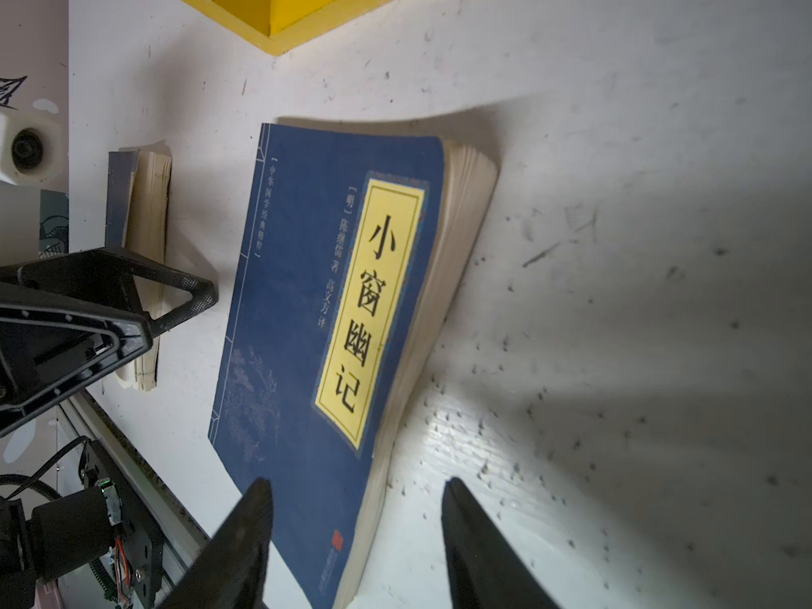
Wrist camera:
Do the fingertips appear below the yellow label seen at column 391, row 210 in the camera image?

yes

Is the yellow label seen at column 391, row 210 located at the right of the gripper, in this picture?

yes

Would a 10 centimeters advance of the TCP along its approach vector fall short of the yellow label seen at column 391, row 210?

no

